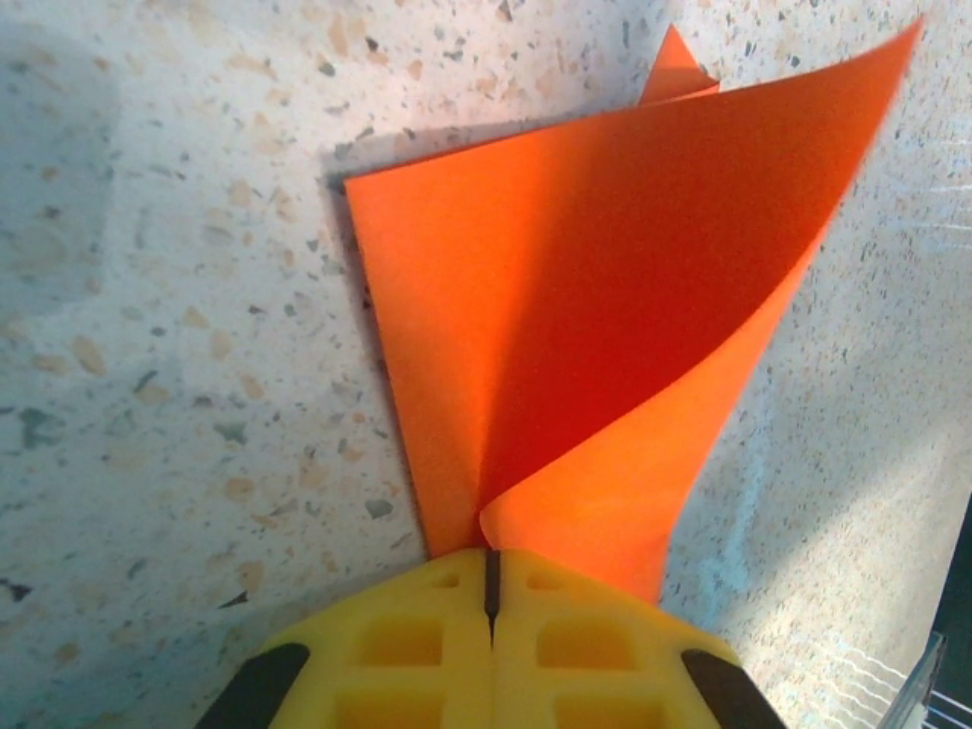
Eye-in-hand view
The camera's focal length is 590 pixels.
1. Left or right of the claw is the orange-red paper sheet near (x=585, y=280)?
right
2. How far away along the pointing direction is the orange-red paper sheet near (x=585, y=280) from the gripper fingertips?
roughly 1.7 centimetres
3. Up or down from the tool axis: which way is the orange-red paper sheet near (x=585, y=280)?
up
